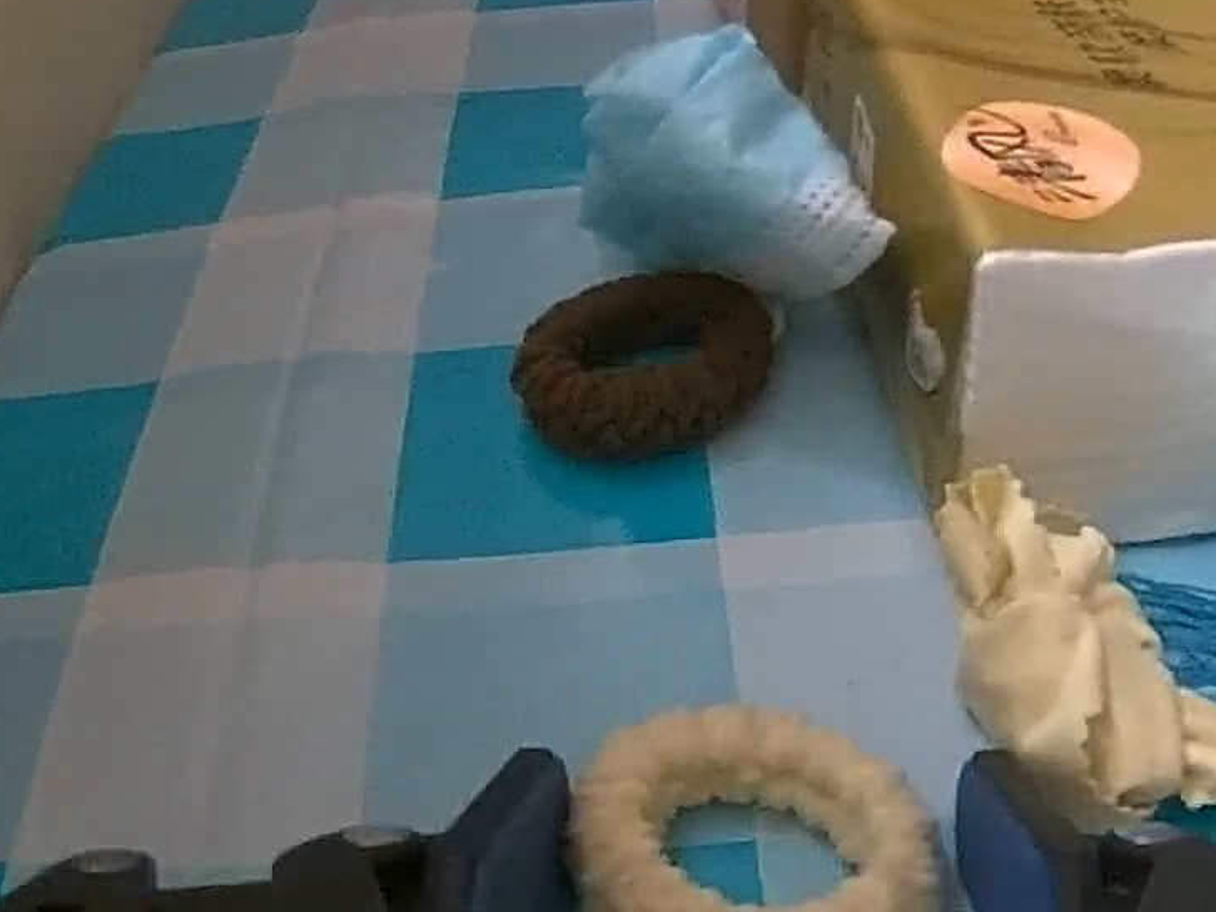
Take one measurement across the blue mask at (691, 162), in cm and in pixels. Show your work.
Real size ~ 4.9 cm
Endpoints: (614, 63), (798, 297)
Size in the image = sqrt((798 - 614)**2 + (297 - 63)**2) = 298 px
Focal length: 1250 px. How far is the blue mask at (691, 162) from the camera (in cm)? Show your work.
Depth = focal length * real size / size in the image = 1250 * 4.9 / 298 = 20.6 cm
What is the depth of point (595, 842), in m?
0.147
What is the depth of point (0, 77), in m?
0.254
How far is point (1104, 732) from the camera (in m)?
0.151
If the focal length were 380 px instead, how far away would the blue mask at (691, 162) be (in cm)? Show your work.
Depth = focal length * real size / size in the image = 380 * 4.9 / 298 = 6.2 cm
